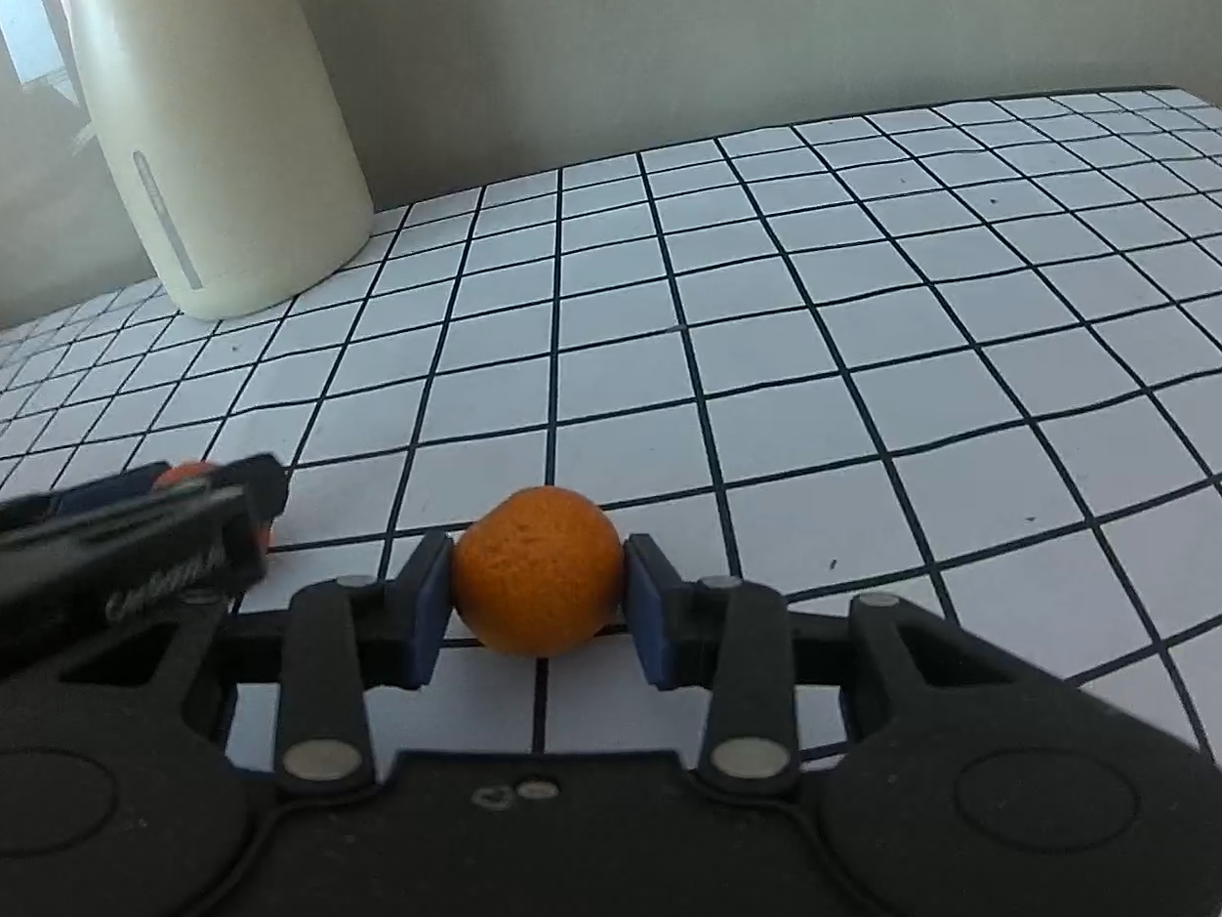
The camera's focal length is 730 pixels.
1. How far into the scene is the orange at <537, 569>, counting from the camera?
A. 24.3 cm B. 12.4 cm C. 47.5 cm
B
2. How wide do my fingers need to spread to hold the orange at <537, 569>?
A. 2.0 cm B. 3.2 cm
B
